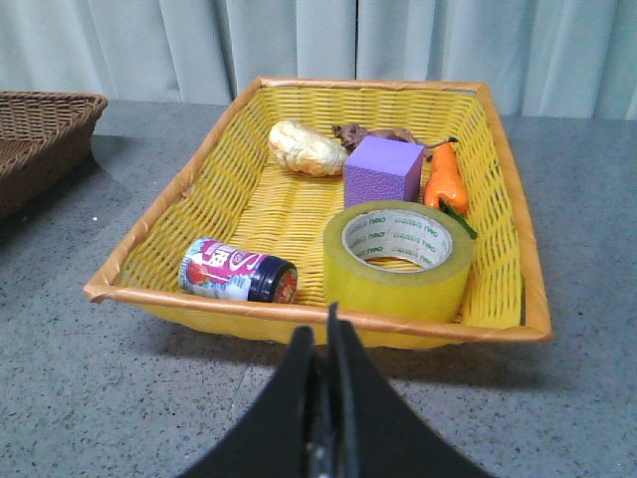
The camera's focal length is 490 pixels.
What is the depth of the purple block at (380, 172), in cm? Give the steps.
Actual size ≈ 7.4 cm
Opposite edges: (345, 170), (420, 175)
Apparent size = sqrt((420 - 345)^2 + (175 - 170)^2) = 75 px
Depth = focal length * actual size / apparent size = 490 * 7.4 / 75 = 48.3 cm
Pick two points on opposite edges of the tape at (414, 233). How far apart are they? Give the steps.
Actual size ≈ 10.3 cm
Opposite edges: (323, 247), (468, 269)
Apparent size = sqrt((468 - 323)^2 + (269 - 247)^2) = 147 px
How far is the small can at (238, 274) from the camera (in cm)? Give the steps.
Actual size ≈ 8.6 cm
Opposite edges: (182, 261), (295, 289)
Apparent size = sqrt((295 - 182)^2 + (289 - 261)^2) = 116 px
Depth = focal length * actual size / apparent size = 490 * 8.6 / 116 = 36.3 cm
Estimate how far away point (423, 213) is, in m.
0.398
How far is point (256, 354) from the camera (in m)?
0.356
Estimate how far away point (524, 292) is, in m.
0.313
